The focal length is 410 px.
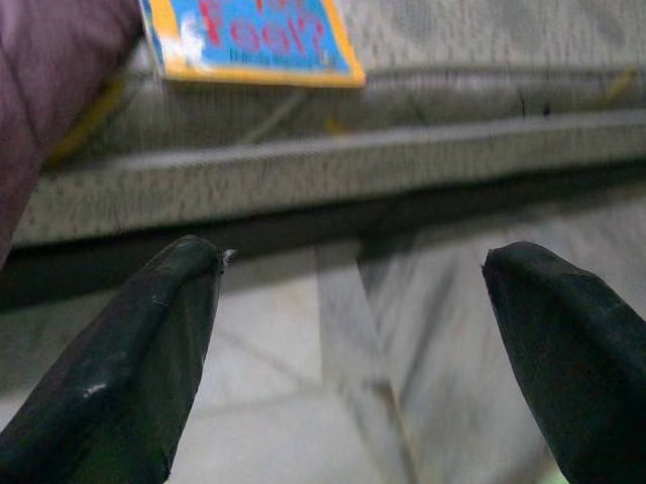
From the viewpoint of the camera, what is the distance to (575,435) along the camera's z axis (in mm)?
70

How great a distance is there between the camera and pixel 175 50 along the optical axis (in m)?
0.284

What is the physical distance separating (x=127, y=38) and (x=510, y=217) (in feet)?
2.636

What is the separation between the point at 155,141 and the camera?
0.334 meters

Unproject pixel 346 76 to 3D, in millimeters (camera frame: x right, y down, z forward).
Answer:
(19, -137, 348)

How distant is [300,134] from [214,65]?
0.118 m

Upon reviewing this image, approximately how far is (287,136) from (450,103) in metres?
0.187

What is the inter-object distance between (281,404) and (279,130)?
17.59 inches

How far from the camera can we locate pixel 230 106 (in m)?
0.333

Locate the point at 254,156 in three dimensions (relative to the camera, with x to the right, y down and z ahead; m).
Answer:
(-0.067, -0.079, 0.400)

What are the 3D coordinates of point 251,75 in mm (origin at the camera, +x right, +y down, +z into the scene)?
(-54, -122, 308)

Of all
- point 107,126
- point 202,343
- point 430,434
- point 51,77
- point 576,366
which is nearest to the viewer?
point 576,366

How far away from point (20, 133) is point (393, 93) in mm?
300

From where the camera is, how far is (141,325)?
0.203 feet

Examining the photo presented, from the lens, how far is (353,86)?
369 millimetres

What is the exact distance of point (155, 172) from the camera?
0.368 metres

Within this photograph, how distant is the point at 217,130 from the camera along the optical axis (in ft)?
1.145

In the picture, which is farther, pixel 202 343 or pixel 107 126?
pixel 107 126

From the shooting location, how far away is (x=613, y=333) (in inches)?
2.45

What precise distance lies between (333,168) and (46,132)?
0.279 meters

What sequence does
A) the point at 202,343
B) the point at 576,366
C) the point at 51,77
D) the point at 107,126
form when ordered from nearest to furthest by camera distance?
1. the point at 576,366
2. the point at 202,343
3. the point at 51,77
4. the point at 107,126

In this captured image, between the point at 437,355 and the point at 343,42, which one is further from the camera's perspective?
the point at 437,355

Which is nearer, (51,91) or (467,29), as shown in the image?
(51,91)
